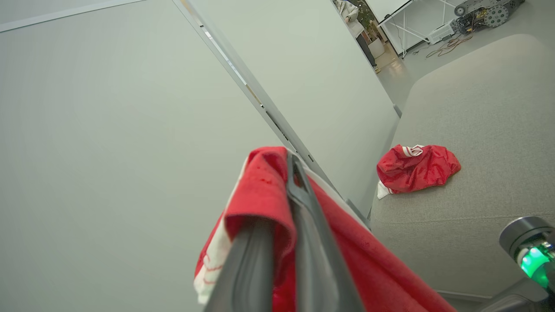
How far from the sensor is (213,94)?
2.269ft

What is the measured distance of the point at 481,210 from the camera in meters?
0.405

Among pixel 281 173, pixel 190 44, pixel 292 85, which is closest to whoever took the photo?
pixel 281 173

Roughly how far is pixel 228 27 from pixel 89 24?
0.437 meters

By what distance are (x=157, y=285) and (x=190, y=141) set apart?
0.362m

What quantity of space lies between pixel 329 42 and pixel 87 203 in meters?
1.274

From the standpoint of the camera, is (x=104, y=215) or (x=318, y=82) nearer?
(x=104, y=215)

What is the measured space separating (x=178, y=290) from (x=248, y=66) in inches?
29.38

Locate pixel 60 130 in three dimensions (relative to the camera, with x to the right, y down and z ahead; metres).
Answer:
(-0.466, -0.039, 0.429)

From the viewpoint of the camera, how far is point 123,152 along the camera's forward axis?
1.613 ft

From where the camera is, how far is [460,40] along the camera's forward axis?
8.454 ft

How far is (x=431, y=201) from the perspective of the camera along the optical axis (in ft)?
1.602

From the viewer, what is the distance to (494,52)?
2.679ft

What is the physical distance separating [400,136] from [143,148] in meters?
0.852

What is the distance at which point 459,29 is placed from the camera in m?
2.598

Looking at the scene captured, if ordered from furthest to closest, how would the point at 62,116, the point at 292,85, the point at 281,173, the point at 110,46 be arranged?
the point at 292,85, the point at 110,46, the point at 62,116, the point at 281,173

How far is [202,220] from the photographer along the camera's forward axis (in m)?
0.562

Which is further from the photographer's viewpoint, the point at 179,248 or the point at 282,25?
the point at 282,25

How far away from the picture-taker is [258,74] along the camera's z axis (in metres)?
0.833

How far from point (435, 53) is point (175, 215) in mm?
3624

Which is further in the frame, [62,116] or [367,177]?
[367,177]

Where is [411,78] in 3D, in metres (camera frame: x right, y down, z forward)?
(1.689, -0.888, 2.643)

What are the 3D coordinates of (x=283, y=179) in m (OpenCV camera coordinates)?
(0.002, 0.013, 0.085)
